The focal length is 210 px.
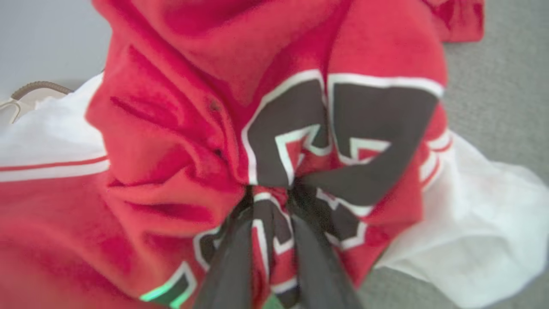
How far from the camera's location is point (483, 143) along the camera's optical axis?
116 mm

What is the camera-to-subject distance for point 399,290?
0.096 m

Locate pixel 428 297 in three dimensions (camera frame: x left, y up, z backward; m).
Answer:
(-0.071, -0.069, -0.093)

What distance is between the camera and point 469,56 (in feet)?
0.446

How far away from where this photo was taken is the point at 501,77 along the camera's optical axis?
0.428ft

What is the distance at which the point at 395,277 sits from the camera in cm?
9.8

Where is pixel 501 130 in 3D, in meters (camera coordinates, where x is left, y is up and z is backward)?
(-0.133, 0.011, -0.118)

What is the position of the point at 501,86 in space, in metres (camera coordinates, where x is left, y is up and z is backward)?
(-0.146, 0.040, -0.128)

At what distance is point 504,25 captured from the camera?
5.83 inches

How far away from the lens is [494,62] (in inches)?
5.31

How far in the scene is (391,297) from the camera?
95mm

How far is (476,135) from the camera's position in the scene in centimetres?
11.7
